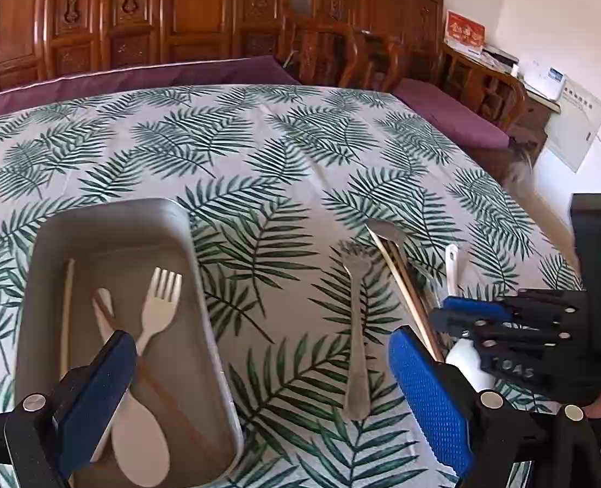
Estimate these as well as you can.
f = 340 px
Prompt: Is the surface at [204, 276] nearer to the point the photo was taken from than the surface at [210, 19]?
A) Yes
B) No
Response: A

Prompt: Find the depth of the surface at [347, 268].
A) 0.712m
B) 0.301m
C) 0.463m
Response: B

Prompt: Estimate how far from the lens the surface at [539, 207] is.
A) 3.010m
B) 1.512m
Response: B

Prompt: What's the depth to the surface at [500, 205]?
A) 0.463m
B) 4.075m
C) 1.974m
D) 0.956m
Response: A

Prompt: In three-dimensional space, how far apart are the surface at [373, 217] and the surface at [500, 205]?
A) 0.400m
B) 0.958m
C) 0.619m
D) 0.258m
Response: D

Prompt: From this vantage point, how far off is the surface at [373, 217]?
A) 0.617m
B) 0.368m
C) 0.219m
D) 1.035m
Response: B

